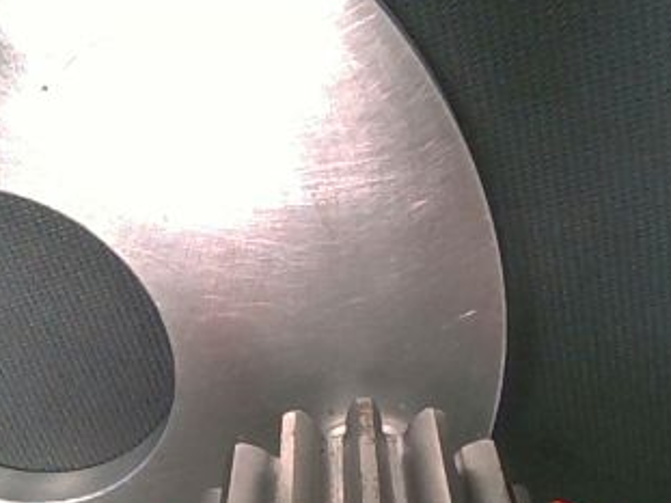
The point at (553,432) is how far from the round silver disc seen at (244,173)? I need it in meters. ~0.058 m
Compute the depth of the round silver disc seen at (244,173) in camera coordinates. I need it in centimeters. ~9.8 cm
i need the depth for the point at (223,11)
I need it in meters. ~0.091 m
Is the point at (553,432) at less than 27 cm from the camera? Yes
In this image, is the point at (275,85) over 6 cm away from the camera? Yes
